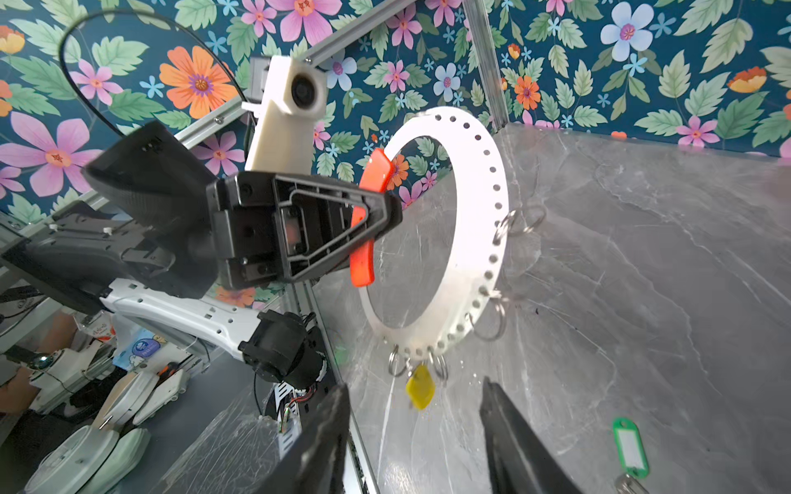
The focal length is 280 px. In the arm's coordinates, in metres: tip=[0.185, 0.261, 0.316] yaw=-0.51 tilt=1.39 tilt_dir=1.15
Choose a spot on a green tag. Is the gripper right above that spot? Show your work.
Green tag: pixel (624, 429)
Spot straight below the gripper: below the picture
Offset right in the picture ≈ 0.106 m
Offset up in the picture ≈ 0.067 m
Picture right, in the arm's axes = (cos(yaw), sin(yaw)) = (cos(-0.51), sin(-0.51)) = (0.873, -0.488)
Picture up, in the arm's axes = (-sin(yaw), cos(yaw)) = (0.488, 0.873)
Move = offset right × picture right + offset up × picture up = 0.106 × (0.873, -0.488) + 0.067 × (0.488, 0.873) = (0.125, 0.007) m
Target = tip + move = (0.185, 0.261) + (0.125, 0.007) = (0.310, 0.268) m
Distance to move = √(0.125² + 0.007²) = 0.125 m
Lined up (within 0.02 m)? 0.125 ≥ 0.02, so no
